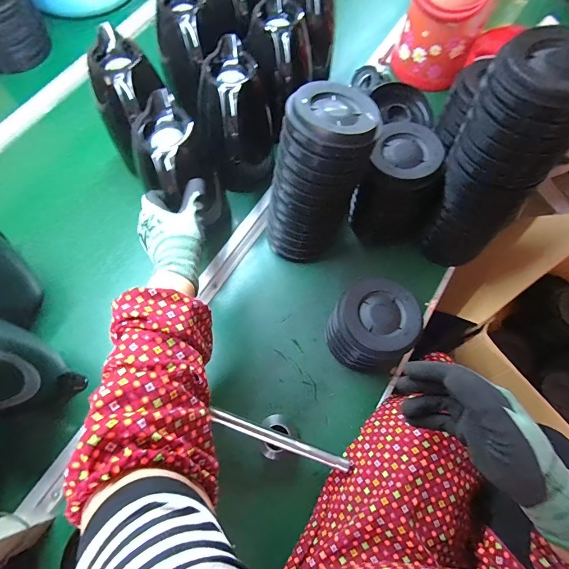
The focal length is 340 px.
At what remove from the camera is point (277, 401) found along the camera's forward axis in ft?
1.71

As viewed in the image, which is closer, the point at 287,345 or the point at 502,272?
the point at 287,345

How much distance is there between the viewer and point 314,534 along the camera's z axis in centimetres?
41.2

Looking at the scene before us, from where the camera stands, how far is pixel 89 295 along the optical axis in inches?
23.35

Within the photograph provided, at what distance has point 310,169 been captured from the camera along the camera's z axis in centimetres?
46.7

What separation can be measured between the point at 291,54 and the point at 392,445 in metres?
0.60

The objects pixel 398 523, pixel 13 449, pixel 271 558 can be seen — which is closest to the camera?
pixel 398 523

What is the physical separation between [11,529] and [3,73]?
37.78 inches

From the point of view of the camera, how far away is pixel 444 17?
0.65 meters

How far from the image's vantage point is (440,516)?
14.70 inches

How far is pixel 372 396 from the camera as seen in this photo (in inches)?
20.34

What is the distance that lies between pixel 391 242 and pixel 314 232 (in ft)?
0.52

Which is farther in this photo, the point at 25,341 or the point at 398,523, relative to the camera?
the point at 25,341

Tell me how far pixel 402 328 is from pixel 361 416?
6.13 inches

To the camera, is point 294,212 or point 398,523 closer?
point 398,523

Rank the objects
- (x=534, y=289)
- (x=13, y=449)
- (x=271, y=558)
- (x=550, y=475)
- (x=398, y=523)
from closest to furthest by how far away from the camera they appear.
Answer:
(x=550, y=475) → (x=398, y=523) → (x=271, y=558) → (x=13, y=449) → (x=534, y=289)

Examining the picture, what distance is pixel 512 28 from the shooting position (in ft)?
2.28

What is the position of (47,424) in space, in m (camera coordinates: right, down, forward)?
(-0.396, 0.235, 0.552)

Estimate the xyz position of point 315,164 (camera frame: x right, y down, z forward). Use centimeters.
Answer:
(4.2, -15.7, 46.3)

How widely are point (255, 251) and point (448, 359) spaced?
1.199 ft

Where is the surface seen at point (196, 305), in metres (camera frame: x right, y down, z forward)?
(-0.095, 0.025, 0.367)

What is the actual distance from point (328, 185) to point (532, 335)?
2.286ft

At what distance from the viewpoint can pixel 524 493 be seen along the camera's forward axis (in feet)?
0.92
